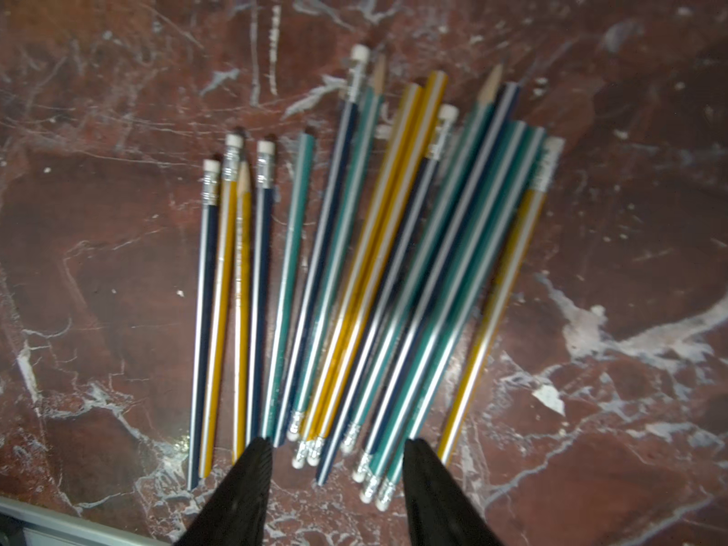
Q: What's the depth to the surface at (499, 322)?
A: Roughly 14.2 cm.
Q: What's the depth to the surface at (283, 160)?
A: Roughly 14.2 cm.
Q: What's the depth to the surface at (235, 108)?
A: Roughly 13.9 cm.
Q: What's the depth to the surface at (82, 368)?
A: Roughly 18.4 cm.
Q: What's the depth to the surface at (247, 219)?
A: Roughly 14.6 cm.
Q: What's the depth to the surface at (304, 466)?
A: Roughly 17.9 cm.
